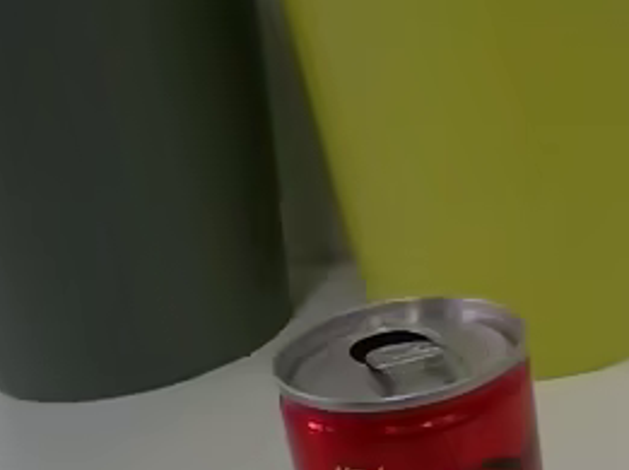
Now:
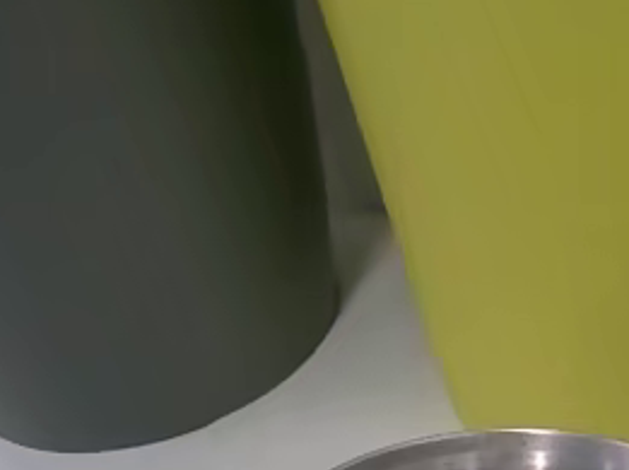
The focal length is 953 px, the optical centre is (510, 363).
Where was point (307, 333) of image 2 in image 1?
[268, 320]
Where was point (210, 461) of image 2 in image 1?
[198, 395]
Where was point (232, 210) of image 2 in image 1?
[221, 204]
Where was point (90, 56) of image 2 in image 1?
[137, 76]
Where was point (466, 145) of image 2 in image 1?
[394, 103]
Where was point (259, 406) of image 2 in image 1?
[232, 367]
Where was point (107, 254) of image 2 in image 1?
[132, 225]
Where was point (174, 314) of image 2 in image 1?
[175, 280]
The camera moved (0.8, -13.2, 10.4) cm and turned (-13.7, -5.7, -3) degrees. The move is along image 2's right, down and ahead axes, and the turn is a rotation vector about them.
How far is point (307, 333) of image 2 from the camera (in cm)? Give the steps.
Same point in image 1: (268, 320)
Lens distortion: small
Without the rotation = (268, 320) rotated by (13.7, 5.7, 3) degrees = (368, 77)
Parallax in y = 77 - 333 = -256 px
Pixels from centre = 77 - 363 = -286 px
Depth = (focal length * move down - pixels from centre * move ahead) / parallax = (953 * (-13.2) - (-286) * 10.4) / (-256) = (-12579.6 - (-2974.4)) / (-256) = -9605.2 / (-256) = 37.5 cm
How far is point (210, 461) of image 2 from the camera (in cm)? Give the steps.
Same point in image 1: (198, 395)
Lens distortion: small
Without the rotation = (198, 395) rotated by (13.7, 5.7, 3) degrees = (299, 152)
Parallax in y = 152 - 461 = -309 px
Pixels from centre = 152 - 363 = -211 px
Depth = (focal length * move down - pixels from centre * move ahead) / parallax = (953 * (-13.2) - (-211) * 10.4) / (-309) = (-12579.6 - (-2194.4)) / (-309) = -10385.2 / (-309) = 33.6 cm
